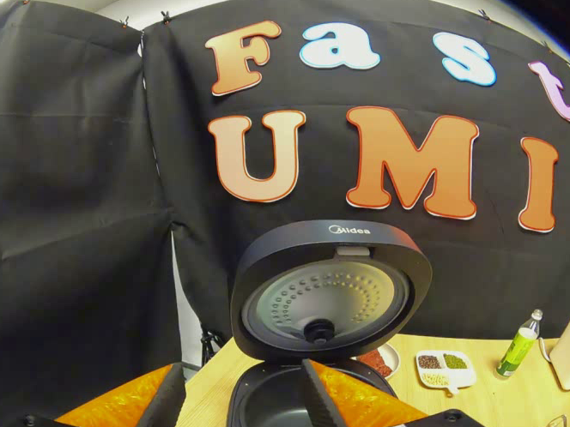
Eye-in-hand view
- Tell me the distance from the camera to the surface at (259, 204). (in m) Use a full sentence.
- From the viewpoint of this photo, the surface at (259, 204) is 0.849 m away.
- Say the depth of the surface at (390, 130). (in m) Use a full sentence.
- The surface at (390, 130) is at a depth of 0.650 m.
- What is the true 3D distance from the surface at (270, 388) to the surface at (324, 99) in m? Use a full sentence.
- Taking depth into account, the surface at (270, 388) and the surface at (324, 99) are 0.760 m apart.
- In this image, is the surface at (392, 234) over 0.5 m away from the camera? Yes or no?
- No.
